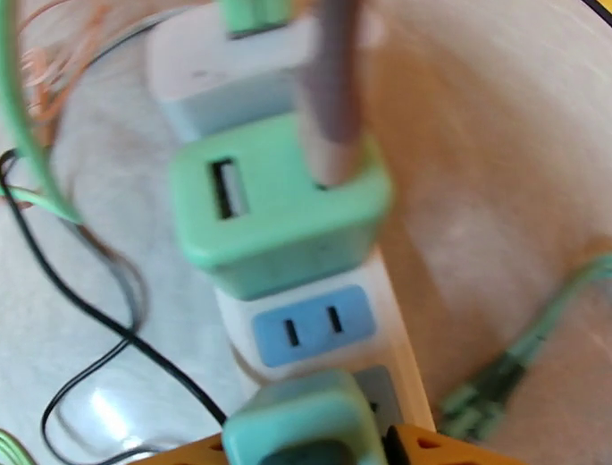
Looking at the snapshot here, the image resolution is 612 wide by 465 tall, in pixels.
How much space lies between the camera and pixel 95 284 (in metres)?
0.135

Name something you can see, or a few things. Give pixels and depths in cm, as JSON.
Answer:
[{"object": "plug", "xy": [297, 422], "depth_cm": 5.7}, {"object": "white adapter", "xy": [222, 82], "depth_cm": 7.4}, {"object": "green adapter", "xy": [276, 207], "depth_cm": 6.6}, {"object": "empty socket", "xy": [312, 325], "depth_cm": 8.7}]

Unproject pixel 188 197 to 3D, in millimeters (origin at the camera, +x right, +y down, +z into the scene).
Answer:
(-22, -7, 67)

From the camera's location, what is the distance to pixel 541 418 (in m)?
0.114

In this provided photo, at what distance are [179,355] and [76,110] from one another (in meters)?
0.137

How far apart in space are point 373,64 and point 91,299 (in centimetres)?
16.0

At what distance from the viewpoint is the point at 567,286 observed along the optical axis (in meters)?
0.127

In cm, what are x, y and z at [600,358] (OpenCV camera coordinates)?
(12.9, 5.5, 11.8)

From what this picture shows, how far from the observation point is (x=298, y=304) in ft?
0.289

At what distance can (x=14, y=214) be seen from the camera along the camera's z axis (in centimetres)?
14.7

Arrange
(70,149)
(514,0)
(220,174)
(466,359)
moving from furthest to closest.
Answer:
(514,0) > (70,149) > (466,359) > (220,174)

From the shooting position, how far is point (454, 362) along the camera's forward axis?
0.123m

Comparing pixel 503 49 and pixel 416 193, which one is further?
pixel 503 49

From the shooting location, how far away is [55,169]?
15.2cm

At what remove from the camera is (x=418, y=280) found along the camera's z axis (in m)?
0.132

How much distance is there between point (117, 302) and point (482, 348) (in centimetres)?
14.1

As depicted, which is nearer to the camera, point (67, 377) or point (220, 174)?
point (220, 174)
